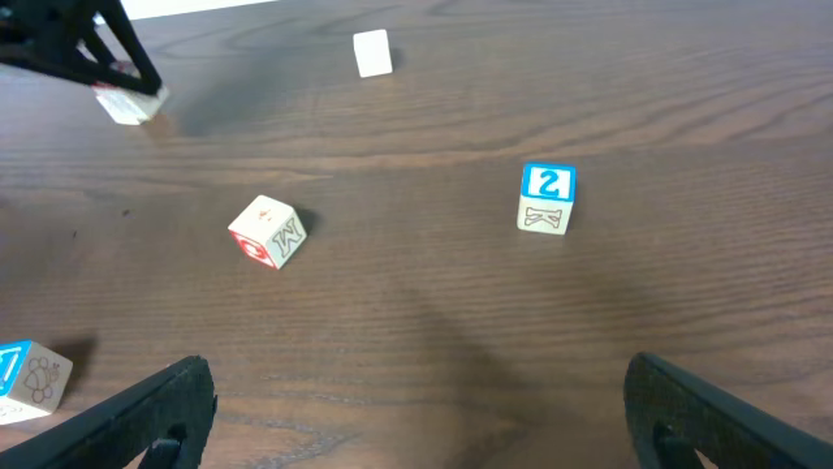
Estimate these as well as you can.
The left/right gap between the gripper fingers and the plain pale cube at pixel column 371, row 47 measures 1.6 inches left.
To bring the tool in line with the block at pixel column 35, row 369, nudge it left.
For the jaws to point directly at the plain pale cube at pixel column 371, row 47, the camera frame direction is up.
The remaining forward travel before the fingers are even with the plain pale cube at pixel column 371, row 47 is 13.8 inches.
Along the gripper's pointing direction, the block at pixel column 35, row 369 lies ahead of the fingertips by 3.8 inches.
